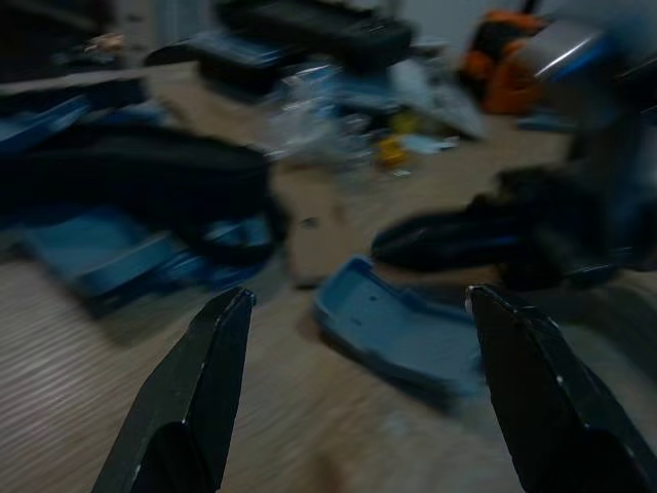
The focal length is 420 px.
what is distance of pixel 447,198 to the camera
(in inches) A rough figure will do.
13
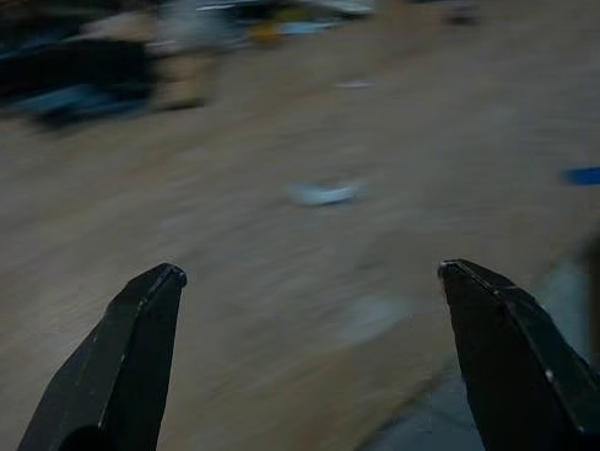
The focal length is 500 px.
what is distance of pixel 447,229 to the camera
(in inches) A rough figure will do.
11
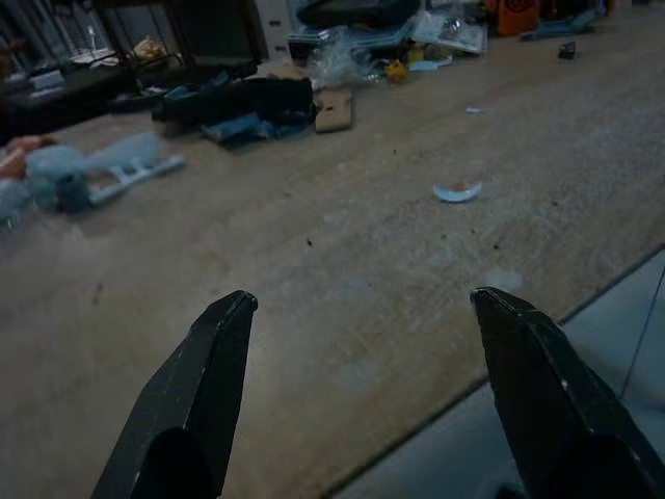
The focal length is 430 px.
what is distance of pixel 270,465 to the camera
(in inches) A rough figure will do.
8
